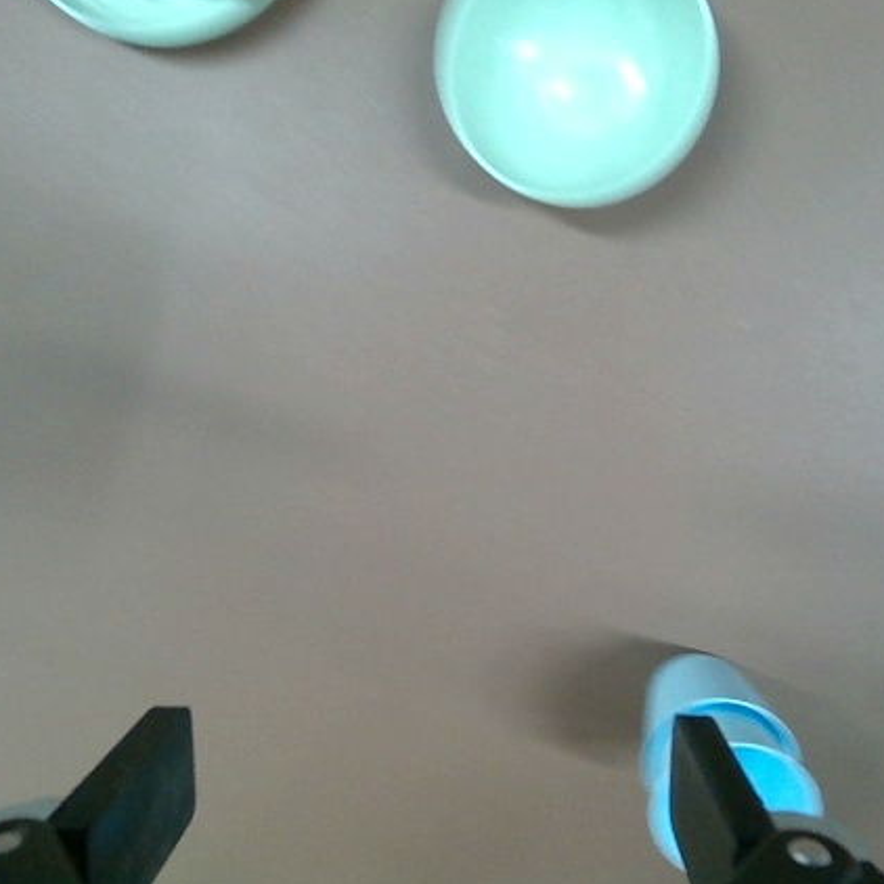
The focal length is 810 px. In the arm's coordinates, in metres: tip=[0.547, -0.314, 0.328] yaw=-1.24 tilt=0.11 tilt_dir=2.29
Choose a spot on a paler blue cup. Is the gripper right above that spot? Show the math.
Paler blue cup: pixel (698, 683)
Where the gripper would land: (523, 482)
Offset right in the picture ≈ 0.100 m
Offset up in the picture ≈ -0.107 m
Picture right, in the arm's axes = (cos(yaw), sin(yaw)) = (cos(-1.24), sin(-1.24)) = (0.325, -0.946)
Picture up, in the arm's axes = (-sin(yaw), cos(yaw)) = (0.946, 0.325)
Move = offset right * picture right + offset up * picture up = 0.100 * (0.325, -0.946) + (-0.107) * (0.946, 0.325) = (-0.069, -0.129) m
Target = tip + move = (0.547, -0.314) + (-0.069, -0.129) = (0.478, -0.443) m
Length of the move = sqrt((-0.069)^2 + (-0.129)^2) = 0.146 m
Lined up (within 0.02 m)? 0.146 >= 0.02, so no
